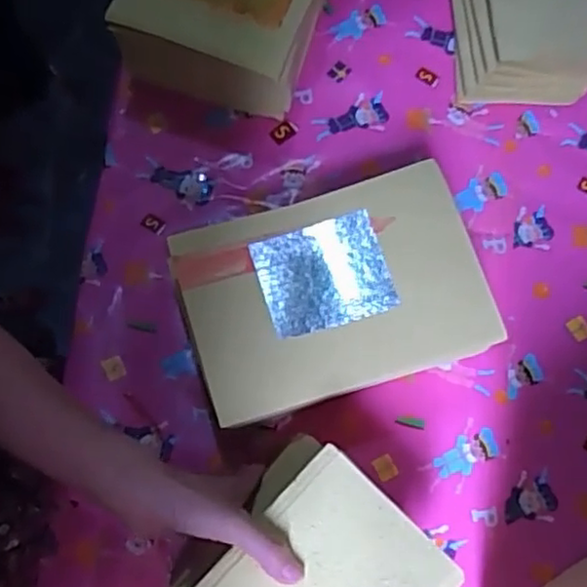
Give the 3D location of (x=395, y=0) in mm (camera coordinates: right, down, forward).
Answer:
(106, -302, 722)

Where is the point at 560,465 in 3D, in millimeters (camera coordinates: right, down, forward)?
(233, 151, 586)

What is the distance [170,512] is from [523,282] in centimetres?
39.0

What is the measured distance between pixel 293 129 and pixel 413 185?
0.17 metres

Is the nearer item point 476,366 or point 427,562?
point 427,562

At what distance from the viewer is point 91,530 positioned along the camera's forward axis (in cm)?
56.8

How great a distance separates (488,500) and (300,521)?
211mm

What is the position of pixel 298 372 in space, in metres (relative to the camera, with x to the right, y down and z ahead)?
(0.004, 0.062, 0.523)

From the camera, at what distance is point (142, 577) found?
1.831ft

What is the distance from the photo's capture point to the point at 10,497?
43.7 centimetres

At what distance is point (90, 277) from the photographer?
2.067ft

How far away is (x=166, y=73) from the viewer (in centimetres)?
63.9

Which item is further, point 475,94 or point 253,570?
point 475,94

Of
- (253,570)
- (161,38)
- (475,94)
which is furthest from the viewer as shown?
(475,94)

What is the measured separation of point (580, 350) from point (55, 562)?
49.5cm

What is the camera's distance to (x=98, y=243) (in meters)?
0.64

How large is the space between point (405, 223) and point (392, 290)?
0.179ft

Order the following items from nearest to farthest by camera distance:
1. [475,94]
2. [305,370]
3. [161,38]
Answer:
[305,370] < [161,38] < [475,94]

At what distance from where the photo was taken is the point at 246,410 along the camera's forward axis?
0.51 m

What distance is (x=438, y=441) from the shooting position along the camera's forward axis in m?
0.59

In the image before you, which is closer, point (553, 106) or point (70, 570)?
point (70, 570)

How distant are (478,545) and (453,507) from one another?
0.04 m

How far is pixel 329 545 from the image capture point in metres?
0.44
